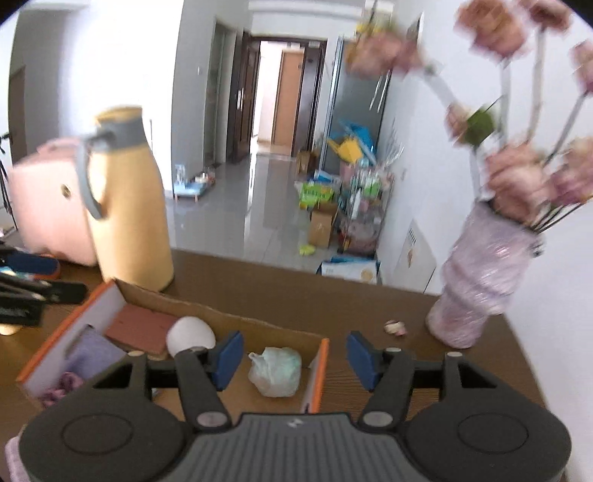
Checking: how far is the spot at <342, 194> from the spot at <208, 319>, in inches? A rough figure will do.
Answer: 89
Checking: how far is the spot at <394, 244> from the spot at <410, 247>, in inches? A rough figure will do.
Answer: 12
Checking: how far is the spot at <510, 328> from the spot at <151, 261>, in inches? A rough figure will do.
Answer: 29
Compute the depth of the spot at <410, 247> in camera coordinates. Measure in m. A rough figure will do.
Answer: 1.34
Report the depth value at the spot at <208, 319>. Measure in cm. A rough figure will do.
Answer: 36
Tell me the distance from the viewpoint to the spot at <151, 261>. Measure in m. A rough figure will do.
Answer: 0.42
